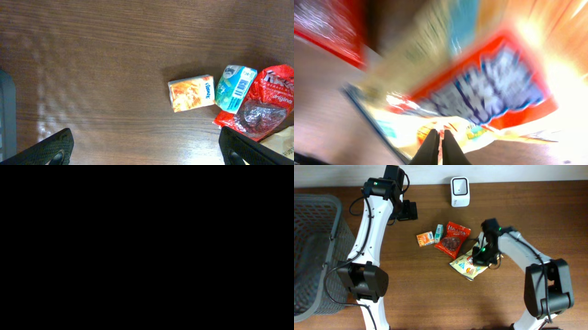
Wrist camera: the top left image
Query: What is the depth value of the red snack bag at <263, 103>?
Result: around 25.5 cm
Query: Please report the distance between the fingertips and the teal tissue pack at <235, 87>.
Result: around 19.7 cm
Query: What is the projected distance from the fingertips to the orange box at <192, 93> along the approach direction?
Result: around 15.3 cm
